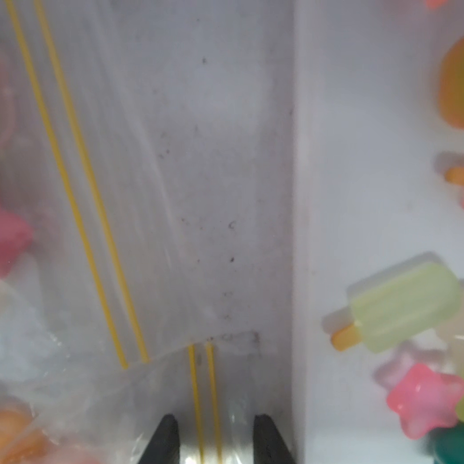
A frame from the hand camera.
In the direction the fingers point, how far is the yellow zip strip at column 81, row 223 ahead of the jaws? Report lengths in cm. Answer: 1.1 cm
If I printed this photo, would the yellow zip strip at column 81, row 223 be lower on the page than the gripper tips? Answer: no
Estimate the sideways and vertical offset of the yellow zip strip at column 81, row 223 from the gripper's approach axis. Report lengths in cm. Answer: left 3.6 cm and up 6.2 cm
